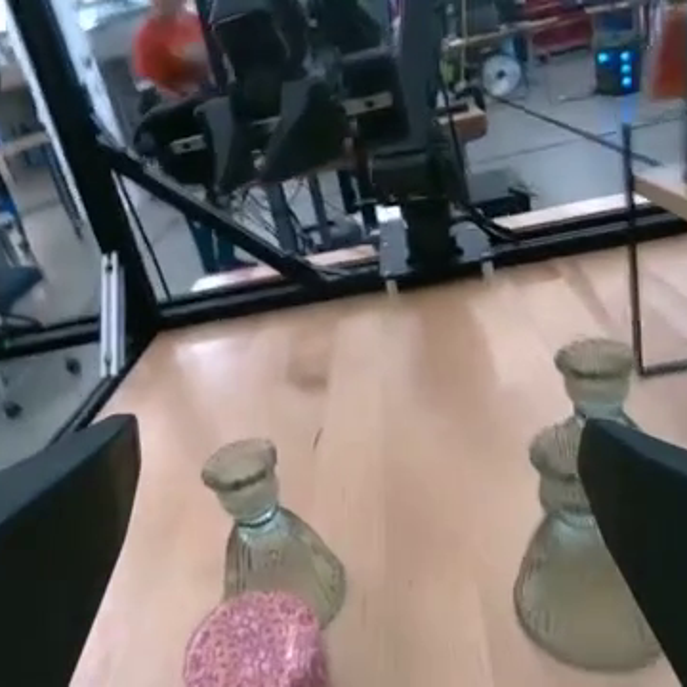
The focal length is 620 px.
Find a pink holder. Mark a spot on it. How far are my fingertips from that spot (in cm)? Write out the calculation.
Where the fingertips would meet: pixel (368, 449), depth ≈ 10.9 cm
Pink holder: pixel (254, 645), depth ≈ 26.8 cm
Forward = object depth − fingertip depth = 26.8 − 10.9 = 15.9 cm
Right of the fingertips ≈ -3.4 cm
Down from the fingertips ≈ 11.3 cm
Total distance = √(forward² + right² + down²) = √(15.9² + (-3.4)² + 11.3²) = 19.8 cm
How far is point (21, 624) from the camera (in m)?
0.072
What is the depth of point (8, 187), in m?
4.087
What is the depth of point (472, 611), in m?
0.303
